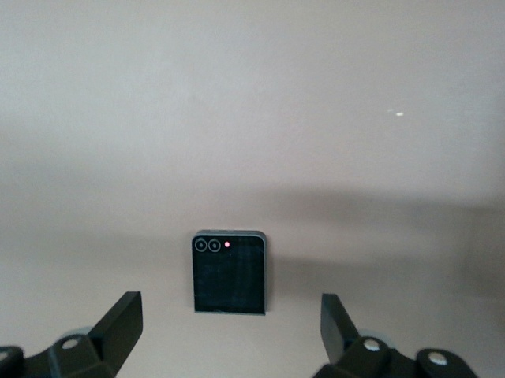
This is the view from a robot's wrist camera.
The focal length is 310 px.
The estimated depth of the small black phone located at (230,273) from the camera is 29.6 cm.
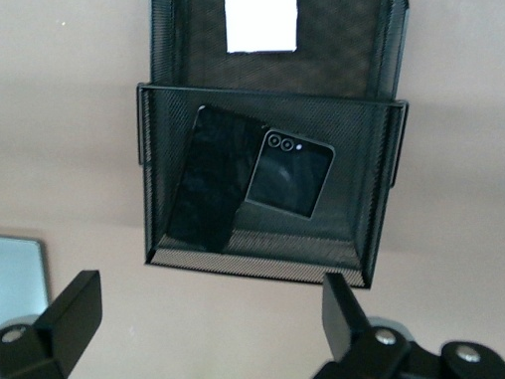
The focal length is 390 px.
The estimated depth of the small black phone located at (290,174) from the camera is 39.0 cm.
